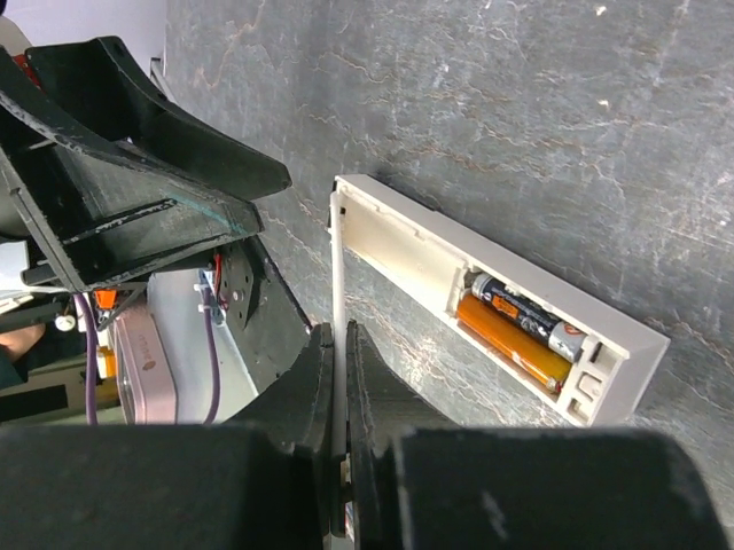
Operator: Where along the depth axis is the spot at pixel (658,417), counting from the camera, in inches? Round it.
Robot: ~6 in
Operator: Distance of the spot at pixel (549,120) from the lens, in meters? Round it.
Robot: ~0.16 m
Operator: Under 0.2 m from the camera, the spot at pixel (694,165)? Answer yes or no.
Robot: yes
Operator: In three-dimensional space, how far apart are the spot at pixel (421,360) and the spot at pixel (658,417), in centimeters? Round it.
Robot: ~11 cm
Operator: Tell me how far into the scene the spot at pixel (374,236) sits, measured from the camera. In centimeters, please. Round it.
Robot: ~21 cm
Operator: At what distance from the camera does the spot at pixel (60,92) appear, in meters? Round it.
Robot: ~0.22 m
